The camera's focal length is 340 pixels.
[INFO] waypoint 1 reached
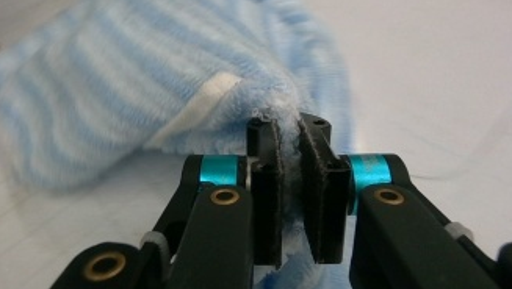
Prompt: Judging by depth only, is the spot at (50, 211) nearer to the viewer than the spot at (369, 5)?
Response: Yes

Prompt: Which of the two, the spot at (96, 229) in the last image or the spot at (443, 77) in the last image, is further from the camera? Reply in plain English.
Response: For the spot at (96, 229) in the last image versus the spot at (443, 77) in the last image, the deeper object is the spot at (443, 77) in the last image.

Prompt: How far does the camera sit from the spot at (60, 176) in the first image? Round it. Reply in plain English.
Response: The spot at (60, 176) in the first image is at a depth of 16 cm.

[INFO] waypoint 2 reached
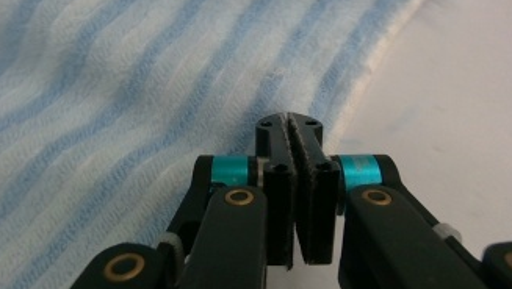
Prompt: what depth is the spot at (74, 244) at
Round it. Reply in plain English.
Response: The distance between the camera and the spot at (74, 244) comes out to 10 cm.

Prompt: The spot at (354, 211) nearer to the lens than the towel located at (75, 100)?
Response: Yes

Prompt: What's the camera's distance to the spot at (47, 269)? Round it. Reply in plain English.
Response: The scene depth at the spot at (47, 269) is 9 cm.

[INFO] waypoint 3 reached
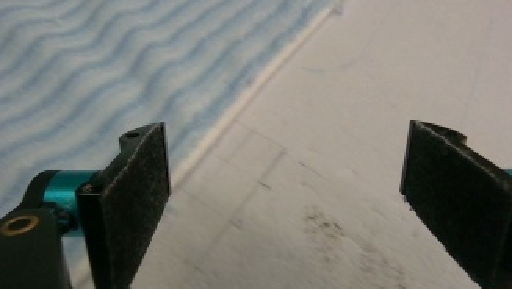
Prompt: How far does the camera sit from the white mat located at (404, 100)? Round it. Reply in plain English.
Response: Looking through the camera, the white mat located at (404, 100) is about 20 cm away.

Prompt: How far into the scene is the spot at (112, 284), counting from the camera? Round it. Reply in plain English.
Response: The distance between the lens and the spot at (112, 284) is 7 cm.

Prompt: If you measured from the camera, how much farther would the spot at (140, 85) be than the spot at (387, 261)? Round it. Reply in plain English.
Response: Seen from the camera, the spot at (140, 85) lies further off than the spot at (387, 261) by about 5 cm.

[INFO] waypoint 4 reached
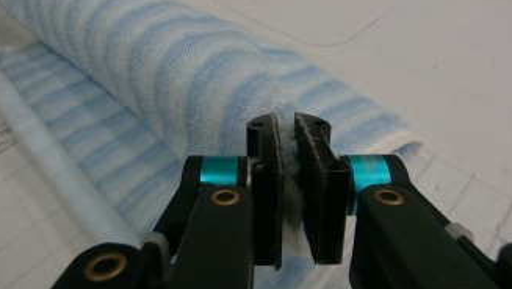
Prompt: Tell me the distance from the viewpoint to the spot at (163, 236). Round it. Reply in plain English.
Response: The spot at (163, 236) has a depth from the camera of 7 cm.

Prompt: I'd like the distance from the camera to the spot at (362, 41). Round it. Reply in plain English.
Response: The distance between the camera and the spot at (362, 41) comes out to 25 cm.

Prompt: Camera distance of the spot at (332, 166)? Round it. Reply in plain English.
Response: Looking through the camera, the spot at (332, 166) is about 8 cm away.

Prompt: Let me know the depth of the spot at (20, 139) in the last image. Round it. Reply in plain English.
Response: The spot at (20, 139) in the last image is at a depth of 19 cm.

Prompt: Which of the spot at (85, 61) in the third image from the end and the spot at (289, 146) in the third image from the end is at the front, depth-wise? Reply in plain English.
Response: In the comparison between the spot at (85, 61) in the third image from the end and the spot at (289, 146) in the third image from the end, the closer to the camera is the spot at (289, 146) in the third image from the end.

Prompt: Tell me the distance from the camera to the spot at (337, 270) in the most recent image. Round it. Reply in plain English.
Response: The spot at (337, 270) in the most recent image sits 13 cm from the camera.

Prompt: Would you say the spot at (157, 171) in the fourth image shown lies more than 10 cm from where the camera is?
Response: Yes

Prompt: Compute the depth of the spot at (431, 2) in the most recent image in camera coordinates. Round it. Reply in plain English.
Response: The depth of the spot at (431, 2) in the most recent image is 28 cm.

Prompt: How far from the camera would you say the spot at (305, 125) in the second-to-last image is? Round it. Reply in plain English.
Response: The spot at (305, 125) in the second-to-last image has a depth from the camera of 18 cm.

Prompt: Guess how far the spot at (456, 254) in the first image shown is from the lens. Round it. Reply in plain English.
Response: Measured from the camera, the spot at (456, 254) in the first image shown is 6 cm away.

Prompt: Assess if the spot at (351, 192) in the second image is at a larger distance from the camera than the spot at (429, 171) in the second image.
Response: No

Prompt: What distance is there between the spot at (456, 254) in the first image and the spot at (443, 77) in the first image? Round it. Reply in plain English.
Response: Taking depth into account, the spot at (456, 254) in the first image and the spot at (443, 77) in the first image are 16 cm apart.

